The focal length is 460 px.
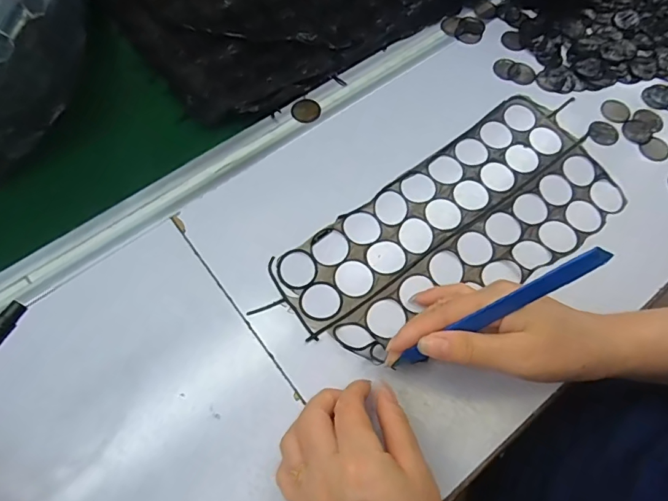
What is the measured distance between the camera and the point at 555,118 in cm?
44.5

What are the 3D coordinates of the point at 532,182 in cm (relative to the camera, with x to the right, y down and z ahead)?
(17.9, -6.2, 41.7)

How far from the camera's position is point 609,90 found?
462 mm

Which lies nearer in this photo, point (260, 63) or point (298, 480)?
point (298, 480)

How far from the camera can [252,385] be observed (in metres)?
0.34

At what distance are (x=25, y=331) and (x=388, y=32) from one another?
16.99 inches

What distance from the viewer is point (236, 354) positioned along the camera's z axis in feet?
1.14

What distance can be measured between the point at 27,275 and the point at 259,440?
22.9 centimetres

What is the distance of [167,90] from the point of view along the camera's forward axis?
44.7 cm

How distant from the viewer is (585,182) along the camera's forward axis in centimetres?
41.8

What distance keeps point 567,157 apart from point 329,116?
224 mm

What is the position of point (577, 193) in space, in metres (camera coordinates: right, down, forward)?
(0.218, -0.051, 0.414)

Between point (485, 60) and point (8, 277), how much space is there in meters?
0.48

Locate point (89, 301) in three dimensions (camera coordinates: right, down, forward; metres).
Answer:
(-0.190, 0.040, 0.357)

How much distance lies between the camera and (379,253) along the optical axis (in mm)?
385

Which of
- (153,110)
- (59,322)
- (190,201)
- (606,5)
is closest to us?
(59,322)

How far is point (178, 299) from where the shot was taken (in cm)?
36.2

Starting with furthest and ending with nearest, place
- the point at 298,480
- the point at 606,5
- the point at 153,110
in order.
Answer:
the point at 606,5 → the point at 153,110 → the point at 298,480

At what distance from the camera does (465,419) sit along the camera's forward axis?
1.104 feet

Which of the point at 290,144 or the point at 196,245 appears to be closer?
the point at 196,245

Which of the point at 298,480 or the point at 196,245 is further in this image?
the point at 196,245

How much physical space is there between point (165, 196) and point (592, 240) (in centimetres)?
37.0

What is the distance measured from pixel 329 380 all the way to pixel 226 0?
404 mm
